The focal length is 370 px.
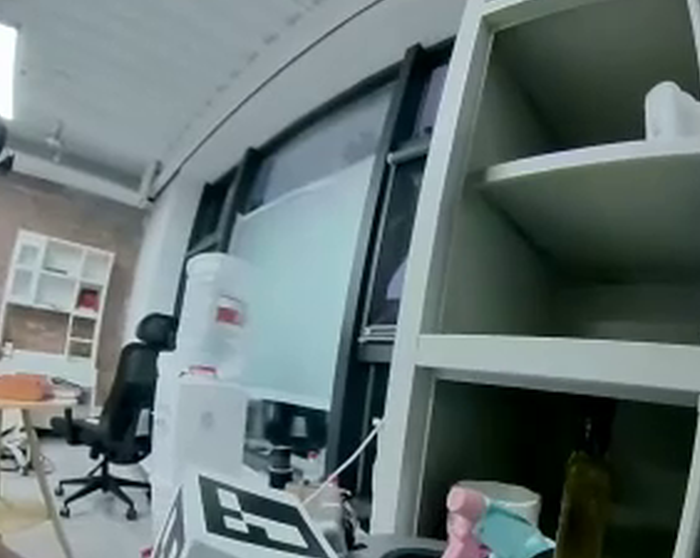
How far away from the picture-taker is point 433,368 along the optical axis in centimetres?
32.5

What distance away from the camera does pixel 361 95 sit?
2.298 meters

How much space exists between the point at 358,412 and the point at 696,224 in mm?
1341

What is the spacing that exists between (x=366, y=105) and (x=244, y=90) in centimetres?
98.1

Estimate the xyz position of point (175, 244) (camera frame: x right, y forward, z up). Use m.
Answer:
(-1.560, 3.567, 0.355)

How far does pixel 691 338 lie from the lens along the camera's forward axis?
16.80 inches

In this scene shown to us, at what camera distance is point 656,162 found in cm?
28.2

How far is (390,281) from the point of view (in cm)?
151.8

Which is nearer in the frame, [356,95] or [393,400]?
[393,400]

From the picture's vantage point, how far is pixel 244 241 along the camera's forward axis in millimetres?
2878

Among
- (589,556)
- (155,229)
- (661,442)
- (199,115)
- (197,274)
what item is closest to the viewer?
(589,556)

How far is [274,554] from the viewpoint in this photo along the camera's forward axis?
11.0 cm

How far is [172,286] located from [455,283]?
3.509 metres

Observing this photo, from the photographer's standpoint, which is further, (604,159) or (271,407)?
(271,407)

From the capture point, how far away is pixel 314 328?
1.885 metres

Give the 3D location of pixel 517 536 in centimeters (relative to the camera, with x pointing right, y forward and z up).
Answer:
(8.4, 15.4, -13.7)

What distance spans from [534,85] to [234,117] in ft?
8.880

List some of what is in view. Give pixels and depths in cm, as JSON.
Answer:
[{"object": "spray bottle", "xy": [480, 529], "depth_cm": 14.9}]
